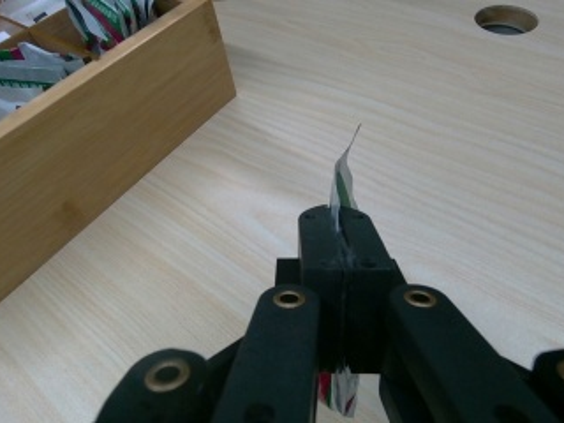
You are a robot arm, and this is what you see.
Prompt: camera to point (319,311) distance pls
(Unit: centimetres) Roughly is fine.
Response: I'd estimate 7 centimetres.

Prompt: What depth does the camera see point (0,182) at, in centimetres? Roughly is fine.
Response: Approximately 19 centimetres.

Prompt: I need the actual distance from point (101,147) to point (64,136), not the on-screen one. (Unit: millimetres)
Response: My estimate is 22 millimetres.

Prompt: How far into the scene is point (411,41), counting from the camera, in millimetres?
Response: Estimated at 316 millimetres.

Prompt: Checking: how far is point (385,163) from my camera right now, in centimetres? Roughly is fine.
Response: Point (385,163) sits about 24 centimetres away.

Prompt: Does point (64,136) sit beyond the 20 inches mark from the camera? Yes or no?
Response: No.

